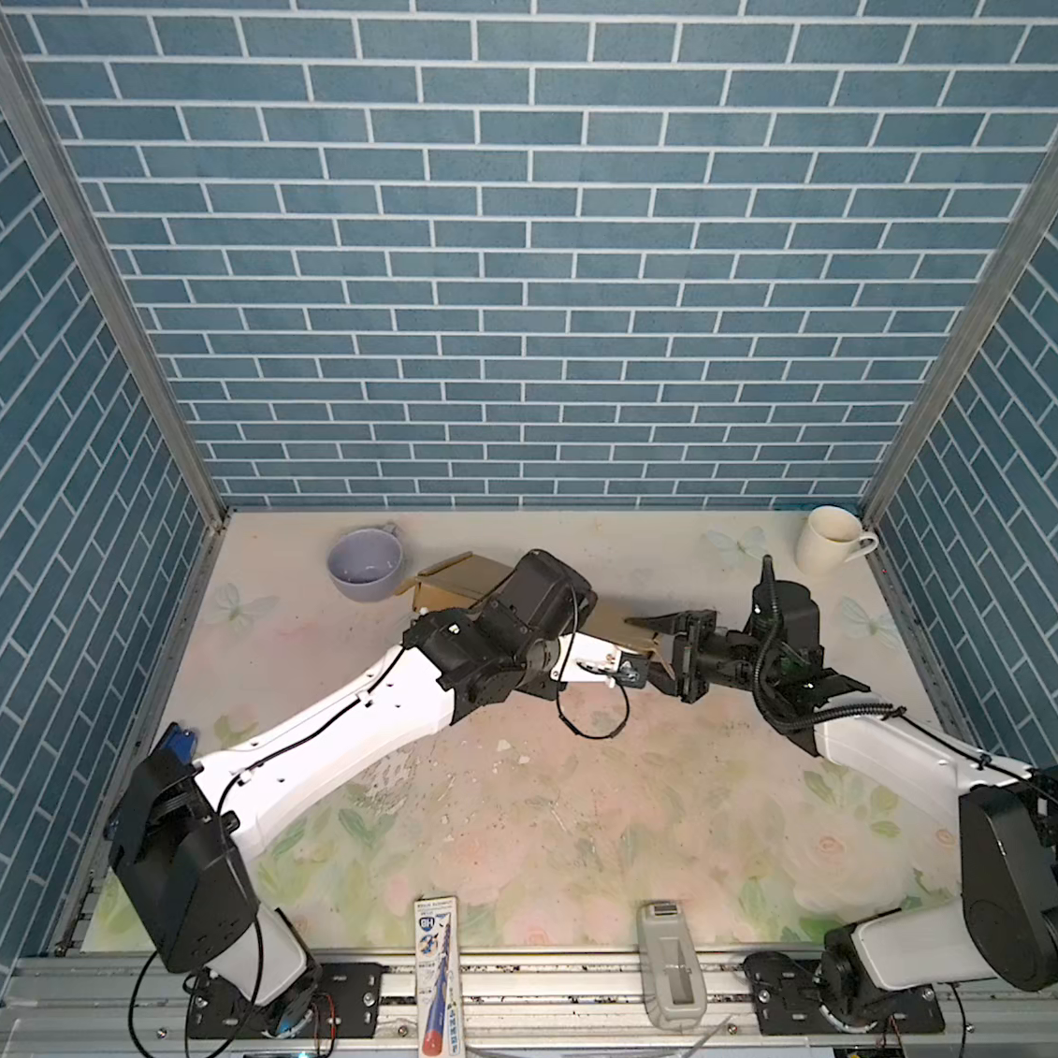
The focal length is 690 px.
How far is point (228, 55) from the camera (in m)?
0.753
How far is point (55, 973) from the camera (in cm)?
78.0
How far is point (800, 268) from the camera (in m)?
0.939
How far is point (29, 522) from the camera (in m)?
0.800
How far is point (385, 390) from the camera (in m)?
1.084
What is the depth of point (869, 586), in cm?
114.7
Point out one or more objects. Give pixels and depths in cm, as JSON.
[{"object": "white ceramic mug", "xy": [830, 537], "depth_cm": 109.2}, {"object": "grey white remote device", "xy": [673, 991], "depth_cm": 71.9}, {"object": "aluminium front rail frame", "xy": [557, 1036], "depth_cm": 73.6}]
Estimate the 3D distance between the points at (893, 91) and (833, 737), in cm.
72.8
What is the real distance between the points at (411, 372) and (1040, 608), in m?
0.920
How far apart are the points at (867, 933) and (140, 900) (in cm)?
61.2
